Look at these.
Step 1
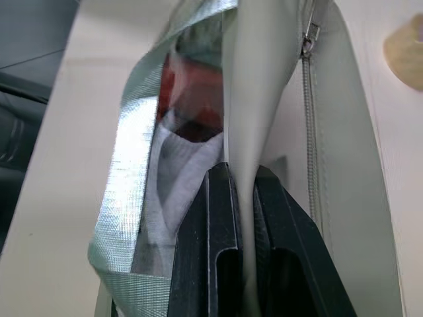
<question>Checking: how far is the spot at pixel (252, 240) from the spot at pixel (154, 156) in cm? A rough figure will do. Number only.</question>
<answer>6</answer>
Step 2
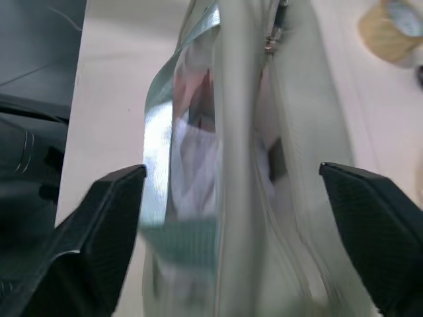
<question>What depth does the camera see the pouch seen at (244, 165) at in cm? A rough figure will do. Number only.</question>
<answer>10</answer>
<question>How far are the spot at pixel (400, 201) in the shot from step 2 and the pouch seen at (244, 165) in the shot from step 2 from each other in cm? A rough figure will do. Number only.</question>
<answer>5</answer>
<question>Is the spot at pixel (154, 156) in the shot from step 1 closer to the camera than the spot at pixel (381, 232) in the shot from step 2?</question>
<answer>no</answer>
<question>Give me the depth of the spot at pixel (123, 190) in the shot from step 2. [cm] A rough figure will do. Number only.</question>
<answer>8</answer>
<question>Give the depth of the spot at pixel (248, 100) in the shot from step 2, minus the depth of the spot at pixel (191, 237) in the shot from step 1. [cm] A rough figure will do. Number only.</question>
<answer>5</answer>
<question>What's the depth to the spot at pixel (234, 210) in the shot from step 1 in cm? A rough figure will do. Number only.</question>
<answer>7</answer>
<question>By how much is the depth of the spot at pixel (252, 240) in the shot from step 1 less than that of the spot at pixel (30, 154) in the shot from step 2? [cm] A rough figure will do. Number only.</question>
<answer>36</answer>
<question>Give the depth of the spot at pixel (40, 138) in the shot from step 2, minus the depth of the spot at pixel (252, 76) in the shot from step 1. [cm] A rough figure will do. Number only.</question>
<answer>37</answer>
